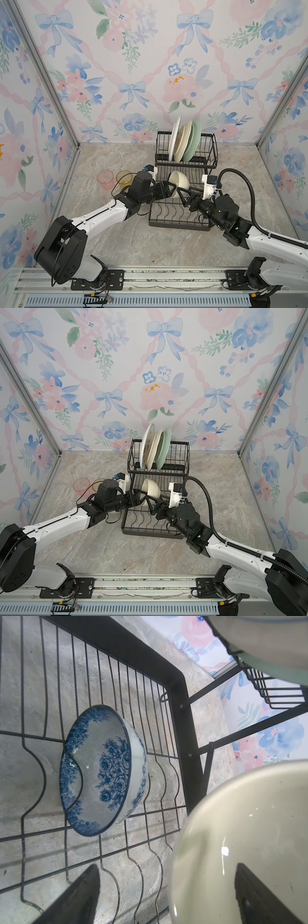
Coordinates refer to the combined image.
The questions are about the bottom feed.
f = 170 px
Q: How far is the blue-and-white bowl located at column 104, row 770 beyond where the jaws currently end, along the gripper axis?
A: 13.5 cm from the fingertips.
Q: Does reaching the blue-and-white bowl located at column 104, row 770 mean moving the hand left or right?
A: Easy: left.
